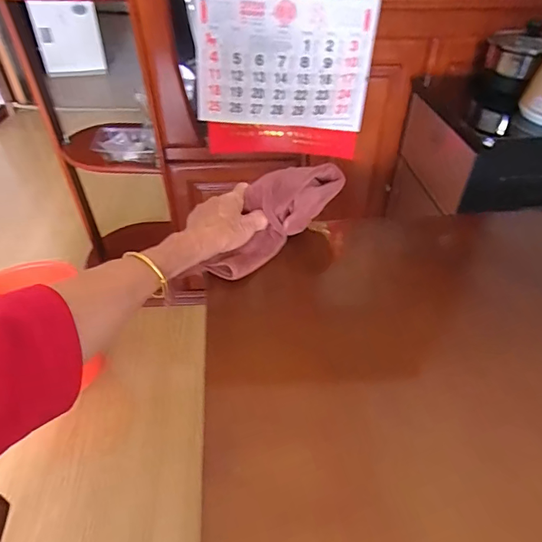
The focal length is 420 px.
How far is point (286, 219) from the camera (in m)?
0.485
